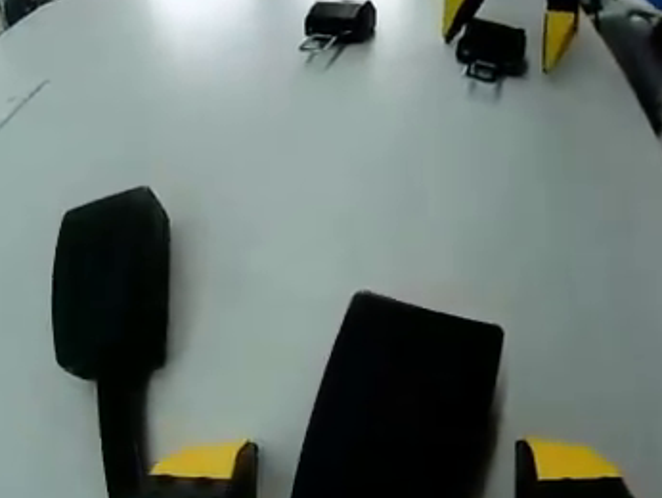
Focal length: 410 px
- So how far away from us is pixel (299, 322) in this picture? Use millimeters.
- ~151mm
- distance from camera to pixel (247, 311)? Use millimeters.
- ~156mm
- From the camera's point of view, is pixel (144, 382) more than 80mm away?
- yep
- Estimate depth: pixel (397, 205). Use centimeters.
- ~18cm
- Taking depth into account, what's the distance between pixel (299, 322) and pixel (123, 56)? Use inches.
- ~13in
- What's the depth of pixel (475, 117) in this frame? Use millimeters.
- ~218mm
